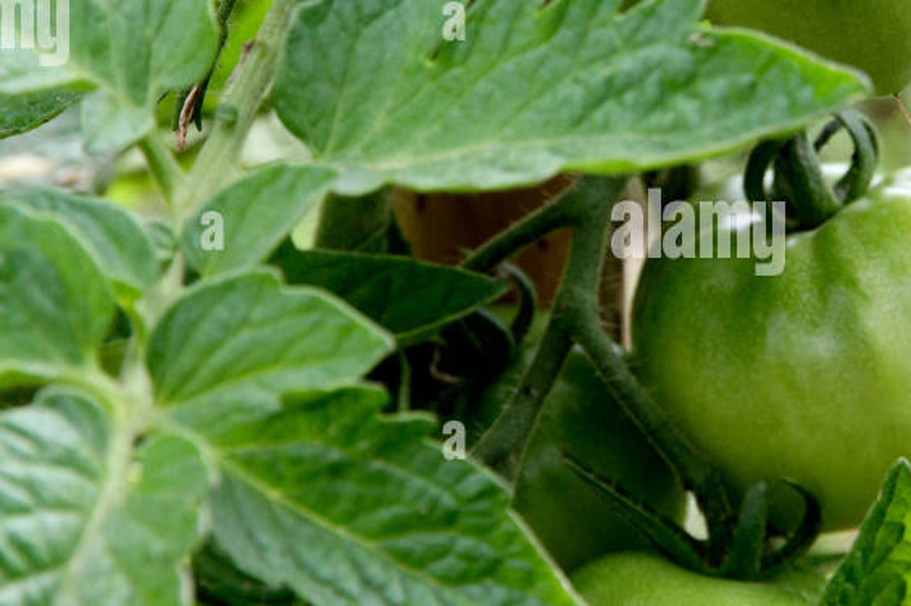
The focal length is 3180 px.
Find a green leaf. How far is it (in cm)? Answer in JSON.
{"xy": [524, 79], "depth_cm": 43.6}
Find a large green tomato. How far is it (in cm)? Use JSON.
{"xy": [873, 342], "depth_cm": 54.7}
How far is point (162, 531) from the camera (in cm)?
40.2
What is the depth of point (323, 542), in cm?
41.7
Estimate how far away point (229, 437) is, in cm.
42.0
